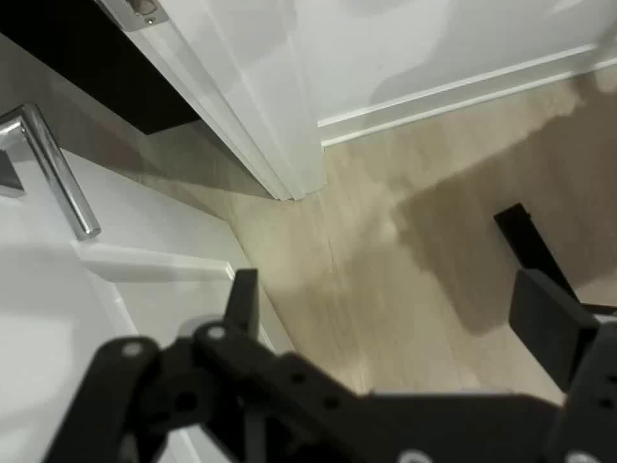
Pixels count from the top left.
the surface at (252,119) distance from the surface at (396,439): 1.7 ft.
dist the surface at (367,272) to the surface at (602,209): 2.0 ft.
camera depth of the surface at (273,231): 4.1 ft.
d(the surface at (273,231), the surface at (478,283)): 1.8 ft.
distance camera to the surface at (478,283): 4.0 ft.
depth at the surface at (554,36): 3.4 ft.
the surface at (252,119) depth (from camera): 1.9 ft.
